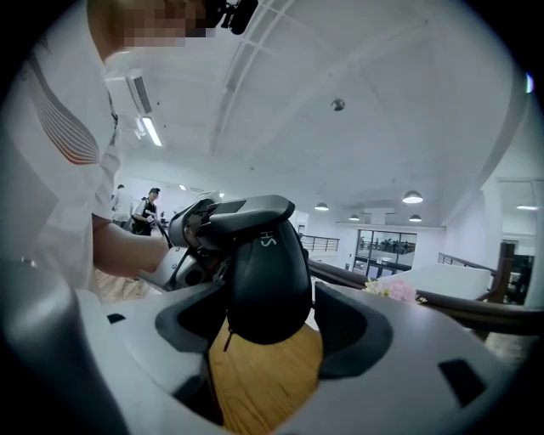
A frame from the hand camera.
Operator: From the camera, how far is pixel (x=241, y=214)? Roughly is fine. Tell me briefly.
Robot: Pixel (x=241, y=214) appears at a camera distance of 5 inches.
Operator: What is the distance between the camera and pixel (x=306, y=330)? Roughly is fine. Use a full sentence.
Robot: The distance between the camera and pixel (x=306, y=330) comes out to 18 inches.
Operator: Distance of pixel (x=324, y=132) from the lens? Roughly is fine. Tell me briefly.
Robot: The scene depth at pixel (x=324, y=132) is 97 inches.
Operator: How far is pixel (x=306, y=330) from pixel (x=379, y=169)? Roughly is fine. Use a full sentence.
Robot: In the real scene, pixel (x=306, y=330) and pixel (x=379, y=169) are separated by 170 inches, point to point.
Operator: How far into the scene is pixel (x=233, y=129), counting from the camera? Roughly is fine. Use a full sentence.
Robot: Relative to the camera, pixel (x=233, y=129) sits at a depth of 108 inches.
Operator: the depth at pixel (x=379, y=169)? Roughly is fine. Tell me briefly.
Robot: Pixel (x=379, y=169) appears at a camera distance of 115 inches.
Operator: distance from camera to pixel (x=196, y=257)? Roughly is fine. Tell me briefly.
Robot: Pixel (x=196, y=257) sits 5 inches from the camera.
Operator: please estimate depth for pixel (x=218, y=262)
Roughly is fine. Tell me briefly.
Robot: The image puts pixel (x=218, y=262) at a depth of 6 inches.
